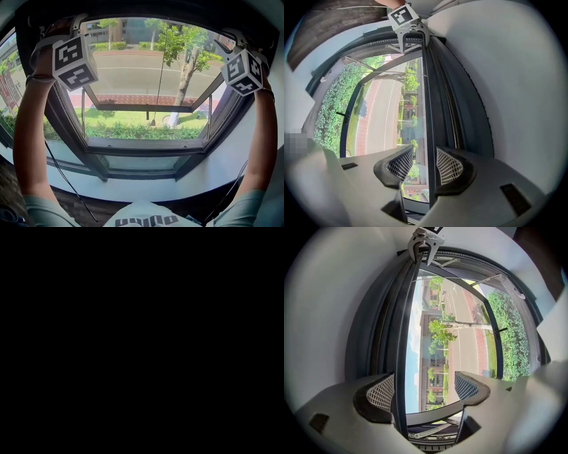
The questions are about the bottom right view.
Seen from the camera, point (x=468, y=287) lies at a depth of 0.435 meters.
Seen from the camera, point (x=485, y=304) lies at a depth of 0.539 meters.
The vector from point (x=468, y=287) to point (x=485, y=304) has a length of 0.307 meters.
